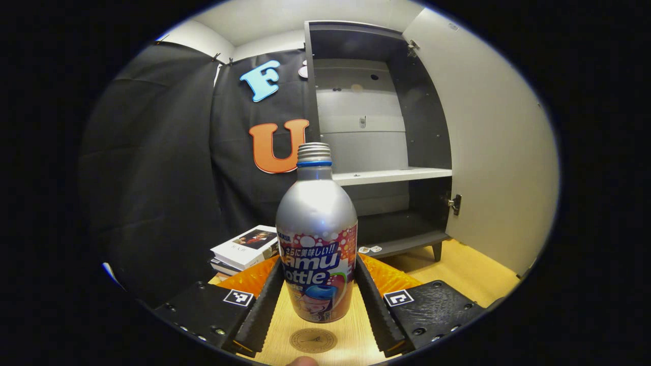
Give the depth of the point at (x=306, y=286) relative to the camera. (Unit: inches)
Approximately 3.7 in.
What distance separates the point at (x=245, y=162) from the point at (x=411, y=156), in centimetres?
~75.7 cm
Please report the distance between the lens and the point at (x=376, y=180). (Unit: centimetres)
31.6 cm from the camera.
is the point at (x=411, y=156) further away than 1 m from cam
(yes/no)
no
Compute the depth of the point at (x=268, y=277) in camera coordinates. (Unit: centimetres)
Roughly 9.4 cm.
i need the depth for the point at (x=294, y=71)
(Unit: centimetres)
The point at (x=294, y=71) sits about 71.9 cm away.
